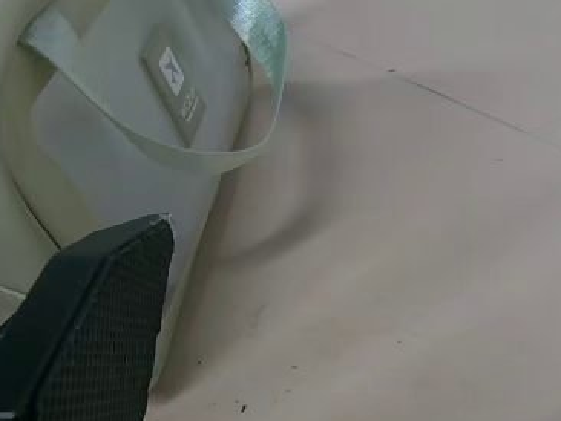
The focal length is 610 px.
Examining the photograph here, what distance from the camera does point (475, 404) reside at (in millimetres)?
202

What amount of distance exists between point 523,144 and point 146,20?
0.642 feet

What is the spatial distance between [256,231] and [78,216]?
0.397ft

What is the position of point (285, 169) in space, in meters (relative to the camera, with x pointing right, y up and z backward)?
(0.004, 0.022, -0.322)

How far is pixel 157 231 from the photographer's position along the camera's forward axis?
0.314ft

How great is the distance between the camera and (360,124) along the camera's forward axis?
34.3 cm

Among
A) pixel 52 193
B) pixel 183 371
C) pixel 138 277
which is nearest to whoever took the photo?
pixel 138 277

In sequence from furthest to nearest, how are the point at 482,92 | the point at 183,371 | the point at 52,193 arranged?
the point at 482,92, the point at 183,371, the point at 52,193

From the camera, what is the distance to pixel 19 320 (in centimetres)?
6.8

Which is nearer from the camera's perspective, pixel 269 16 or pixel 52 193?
pixel 52 193

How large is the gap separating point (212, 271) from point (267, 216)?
4.0 centimetres

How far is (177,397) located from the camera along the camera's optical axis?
0.235 m

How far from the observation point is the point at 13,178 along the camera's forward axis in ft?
0.557

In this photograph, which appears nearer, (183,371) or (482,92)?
(183,371)

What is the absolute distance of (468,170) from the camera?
0.976 feet

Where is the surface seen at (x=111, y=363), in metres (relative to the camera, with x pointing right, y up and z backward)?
(-0.020, -0.018, -0.075)

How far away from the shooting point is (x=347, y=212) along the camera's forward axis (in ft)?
0.953

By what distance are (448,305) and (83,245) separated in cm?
18.4

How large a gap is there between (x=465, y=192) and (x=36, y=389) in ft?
0.832

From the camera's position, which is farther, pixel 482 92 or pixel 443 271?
pixel 482 92

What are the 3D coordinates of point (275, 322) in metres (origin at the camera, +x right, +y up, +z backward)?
(-0.002, -0.046, -0.251)

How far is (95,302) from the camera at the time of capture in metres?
0.072

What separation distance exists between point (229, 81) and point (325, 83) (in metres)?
0.097
